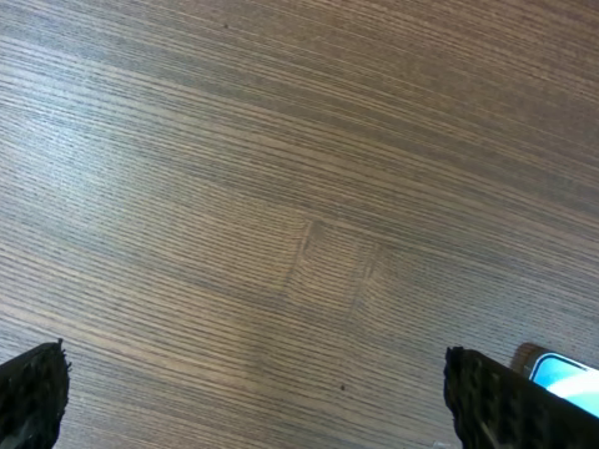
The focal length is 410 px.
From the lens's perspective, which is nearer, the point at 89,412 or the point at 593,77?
the point at 89,412

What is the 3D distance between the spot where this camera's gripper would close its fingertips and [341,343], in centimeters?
12.5

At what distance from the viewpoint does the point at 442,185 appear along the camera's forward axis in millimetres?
218

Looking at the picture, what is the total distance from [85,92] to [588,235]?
27.2 cm

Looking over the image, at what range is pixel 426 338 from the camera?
0.717 ft

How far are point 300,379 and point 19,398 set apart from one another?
15.4cm

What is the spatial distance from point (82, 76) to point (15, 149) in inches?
1.92

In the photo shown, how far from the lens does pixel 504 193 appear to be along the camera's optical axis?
0.222 meters

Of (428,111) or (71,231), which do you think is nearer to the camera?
(71,231)

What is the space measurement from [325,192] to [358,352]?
0.278 feet

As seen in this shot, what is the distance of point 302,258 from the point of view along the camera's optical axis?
0.208m

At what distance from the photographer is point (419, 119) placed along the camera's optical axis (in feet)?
0.705

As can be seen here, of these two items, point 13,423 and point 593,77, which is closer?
point 13,423

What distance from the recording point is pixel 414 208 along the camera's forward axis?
0.708 feet

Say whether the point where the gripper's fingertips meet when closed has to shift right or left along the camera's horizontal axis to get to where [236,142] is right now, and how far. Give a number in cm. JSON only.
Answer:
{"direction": "left", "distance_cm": 2.3}

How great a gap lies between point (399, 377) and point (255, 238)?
0.106 meters

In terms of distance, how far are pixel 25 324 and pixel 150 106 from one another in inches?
4.95

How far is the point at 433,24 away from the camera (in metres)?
0.215

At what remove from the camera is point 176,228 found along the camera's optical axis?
7.83 inches

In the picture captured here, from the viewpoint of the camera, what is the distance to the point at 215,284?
202 mm

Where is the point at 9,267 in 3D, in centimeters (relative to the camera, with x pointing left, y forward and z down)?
(14.4, 18.7, 2.1)

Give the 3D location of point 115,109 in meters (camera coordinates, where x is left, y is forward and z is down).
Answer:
(0.092, 0.193, -0.057)

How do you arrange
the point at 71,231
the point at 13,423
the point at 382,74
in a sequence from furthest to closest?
the point at 382,74 → the point at 71,231 → the point at 13,423

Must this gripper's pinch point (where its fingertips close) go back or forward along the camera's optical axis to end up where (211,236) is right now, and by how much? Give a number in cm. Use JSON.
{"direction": "forward", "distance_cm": 10.7}

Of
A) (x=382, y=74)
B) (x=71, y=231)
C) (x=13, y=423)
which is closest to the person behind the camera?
(x=13, y=423)

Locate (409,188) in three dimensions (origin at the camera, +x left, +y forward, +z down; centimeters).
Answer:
(-5.6, 21.5, -1.8)

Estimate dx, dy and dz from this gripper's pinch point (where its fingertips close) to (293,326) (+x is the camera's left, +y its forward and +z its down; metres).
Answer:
(-0.006, 0.114, 0.018)
